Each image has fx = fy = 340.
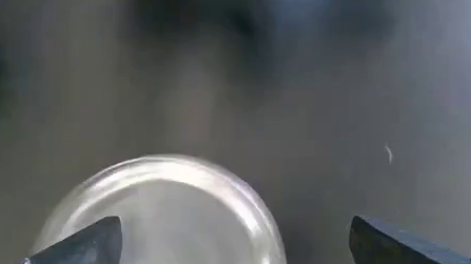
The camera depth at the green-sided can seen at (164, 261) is 14.3 cm.
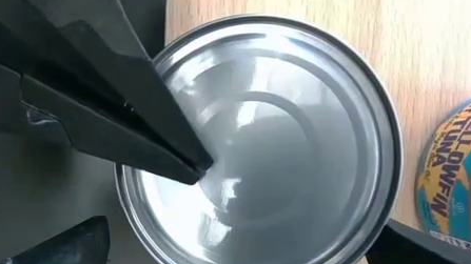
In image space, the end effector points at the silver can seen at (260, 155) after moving up.
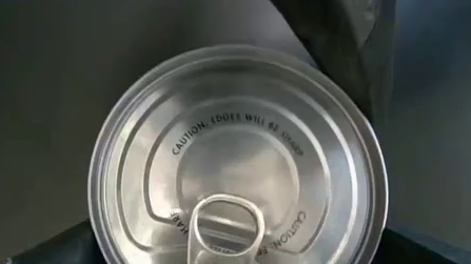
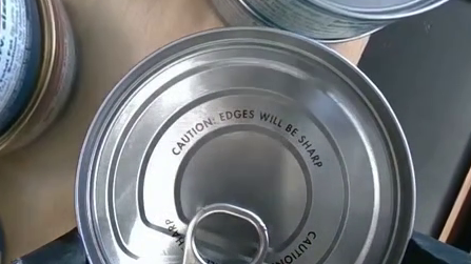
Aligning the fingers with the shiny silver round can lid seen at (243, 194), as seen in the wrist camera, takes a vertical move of 2.1 cm up.
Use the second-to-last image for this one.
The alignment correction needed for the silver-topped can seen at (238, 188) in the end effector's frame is 0.3 cm left and 1.8 cm up.
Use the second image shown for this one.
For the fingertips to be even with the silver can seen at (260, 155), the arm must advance 0.9 cm.
